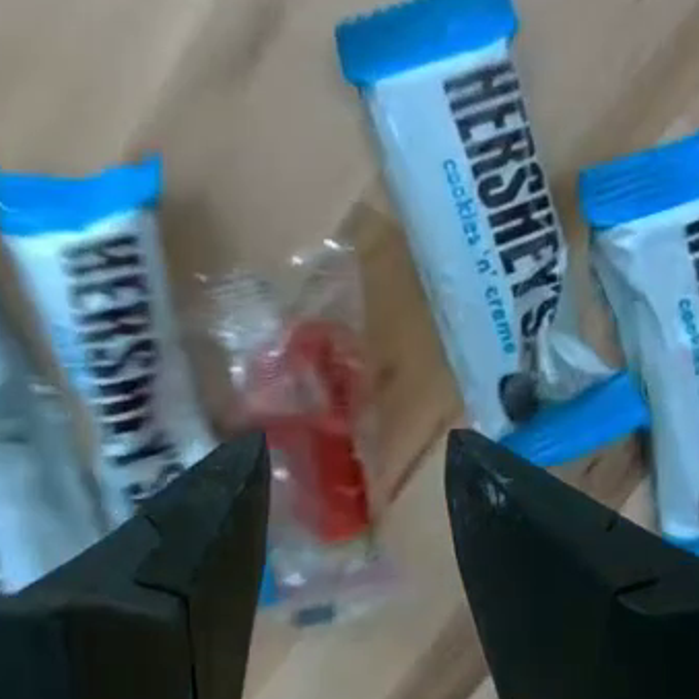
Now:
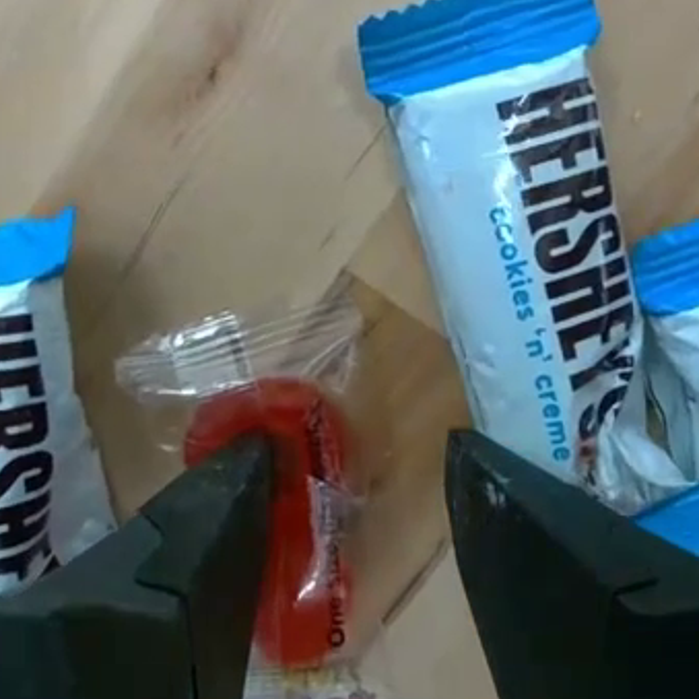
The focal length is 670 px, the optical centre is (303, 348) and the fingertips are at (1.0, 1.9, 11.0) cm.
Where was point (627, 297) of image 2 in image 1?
[552, 226]
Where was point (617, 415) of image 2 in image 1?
[552, 320]
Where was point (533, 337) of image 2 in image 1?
[481, 257]
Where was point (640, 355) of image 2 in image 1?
[567, 272]
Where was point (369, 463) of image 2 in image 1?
[380, 357]
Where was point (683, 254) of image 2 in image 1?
[620, 181]
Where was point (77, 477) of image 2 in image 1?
[173, 366]
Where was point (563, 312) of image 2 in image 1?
[503, 237]
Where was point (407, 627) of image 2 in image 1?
[411, 503]
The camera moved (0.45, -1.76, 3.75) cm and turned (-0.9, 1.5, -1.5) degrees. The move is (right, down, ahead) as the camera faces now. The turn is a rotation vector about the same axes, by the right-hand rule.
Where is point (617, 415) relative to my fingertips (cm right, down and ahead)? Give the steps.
Match in image 1: (552, 320)
Lens distortion: small
Without the rotation = (552, 320) rotated by (0.9, -1.5, 1.5) degrees = (533, 316)
Disparity in y = 316 − 415 = -99 px
Pixels from centre = 316 − 348 = -32 px
Depth = (focal length × move down − pixels from centre × move ahead) / disparity = (670 × (-1.76) − (-32) × 3.75) / (-99) = (-1179.2 − (-120)) / (-99) = -1059.2 / (-99) = 10.7 cm
Right of the camera = (x − centre x) × depth / focal length = (617 − 303) × 10.7 / 670 = 5.0 cm
Down from the camera = (y − centre y) × depth / focal length = (415 − 348) × 10.7 / 670 = 1.1 cm
Offset = (right, down, depth) − fingertips = (5.0, 1.1, 10.7) − (1.0, 1.9, 11.0) = (4.0, -0.8, -0.3) cm
Between the fingers? maybe
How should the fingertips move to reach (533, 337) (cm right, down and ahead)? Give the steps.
Match in image 1: (481, 257)
Lens distortion: small
Without the rotation = (481, 257) rotated by (0.9, -1.5, 1.5) degrees = (465, 251)
Disparity in y = 251 − 337 = -86 px
Pixels from centre = 251 − 348 = -97 px
Depth = (focal length × move down − pixels from centre × move ahead) / disparity = (670 × (-1.76) − (-97) × 3.75) / (-86) = (-1179.2 − (-363.75)) / (-86) = -815.45 / (-86) = 9.5 cm
Right of the camera = (x − centre x) × depth / focal length = (533 − 303) × 9.5 / 670 = 3.3 cm
Down from the camera = (y − centre y) × depth / focal length = (337 − 348) × 9.5 / 670 = -0.2 cm
Offset = (right, down, depth) − fingertips = (3.3, -0.2, 9.5) − (1.0, 1.9, 11.0) = (2.3, -2.1, -1.5) cm
Between the fingers? no
